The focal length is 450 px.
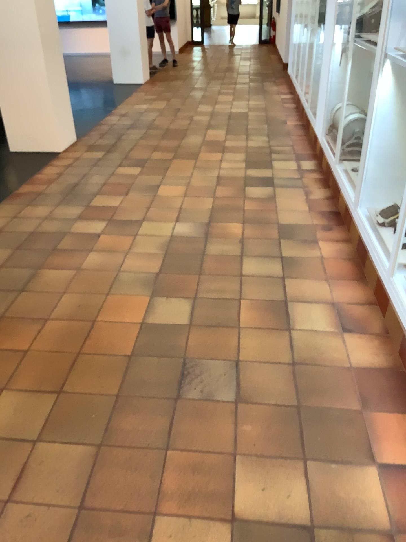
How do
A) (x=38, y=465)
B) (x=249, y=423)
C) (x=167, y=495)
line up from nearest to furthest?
1. (x=167, y=495)
2. (x=38, y=465)
3. (x=249, y=423)

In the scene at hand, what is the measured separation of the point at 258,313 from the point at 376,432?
853mm

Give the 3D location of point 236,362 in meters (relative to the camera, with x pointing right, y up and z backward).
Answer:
(0.16, -0.45, -2.09)

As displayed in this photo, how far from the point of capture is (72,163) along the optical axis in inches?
186

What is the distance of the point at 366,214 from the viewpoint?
301 cm

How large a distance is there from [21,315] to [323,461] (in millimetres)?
1663

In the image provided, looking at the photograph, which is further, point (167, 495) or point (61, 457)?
point (61, 457)

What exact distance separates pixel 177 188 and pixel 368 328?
88.4 inches

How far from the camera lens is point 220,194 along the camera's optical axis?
3.86m

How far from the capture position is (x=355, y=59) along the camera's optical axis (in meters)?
3.44

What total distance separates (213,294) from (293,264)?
23.7 inches

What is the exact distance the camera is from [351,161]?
3.72 metres

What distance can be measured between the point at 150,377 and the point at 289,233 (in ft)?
5.42

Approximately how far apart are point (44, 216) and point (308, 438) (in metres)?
2.68

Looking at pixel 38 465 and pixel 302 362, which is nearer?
pixel 38 465

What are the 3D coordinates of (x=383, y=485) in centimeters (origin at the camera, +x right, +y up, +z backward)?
(62, -75, -155)

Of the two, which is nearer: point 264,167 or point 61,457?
point 61,457

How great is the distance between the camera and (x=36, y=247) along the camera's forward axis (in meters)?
3.10

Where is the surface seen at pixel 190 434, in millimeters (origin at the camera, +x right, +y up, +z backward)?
(-45, -649, -1743)

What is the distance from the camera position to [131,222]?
11.2 feet

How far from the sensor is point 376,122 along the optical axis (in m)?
2.83

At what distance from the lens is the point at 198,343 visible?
2.21m

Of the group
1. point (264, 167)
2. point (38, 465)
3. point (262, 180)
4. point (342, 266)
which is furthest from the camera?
point (264, 167)
